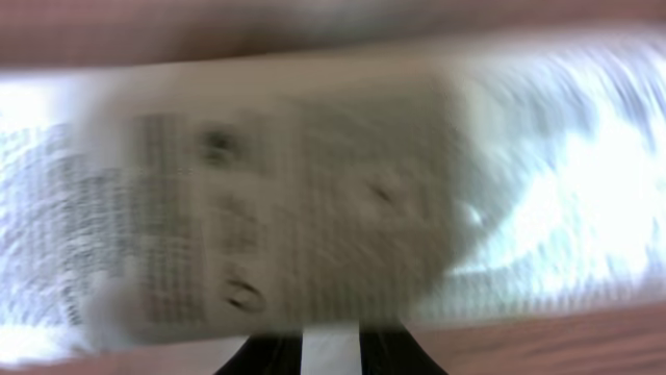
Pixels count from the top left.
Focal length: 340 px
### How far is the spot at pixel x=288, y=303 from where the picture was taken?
That's 77 millimeters.

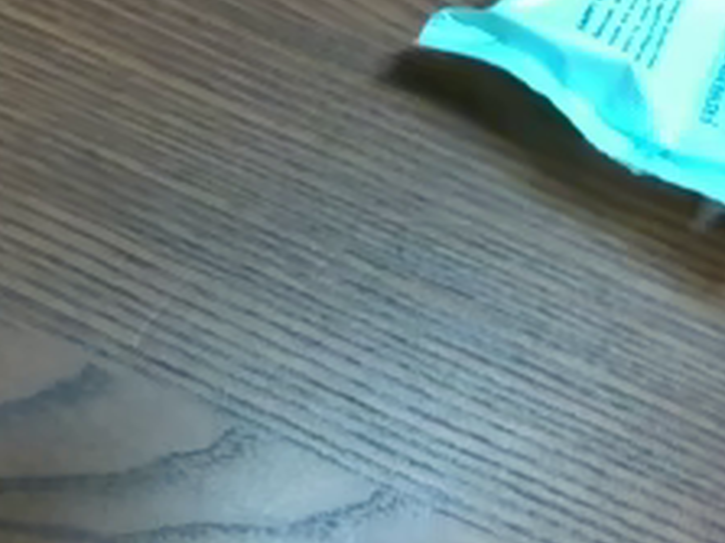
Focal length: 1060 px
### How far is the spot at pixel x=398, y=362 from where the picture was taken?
That's 219 millimeters.

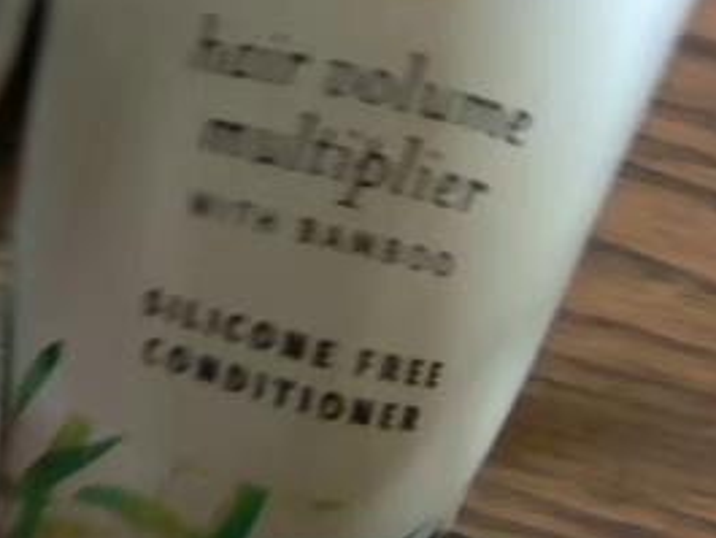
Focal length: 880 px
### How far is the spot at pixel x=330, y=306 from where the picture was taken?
That's 76 millimeters.

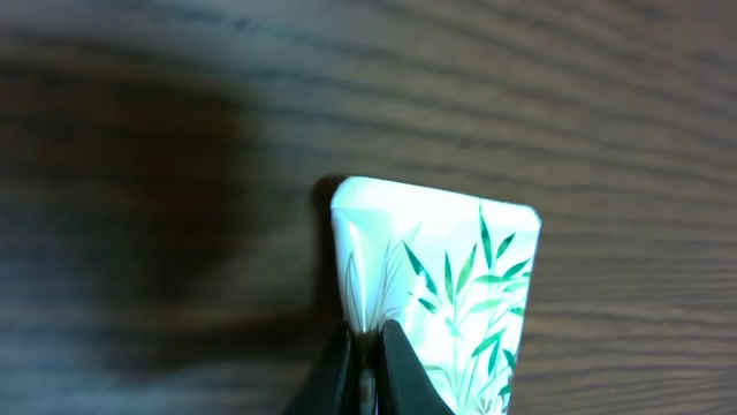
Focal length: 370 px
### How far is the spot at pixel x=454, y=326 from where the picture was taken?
That's 123 millimeters.

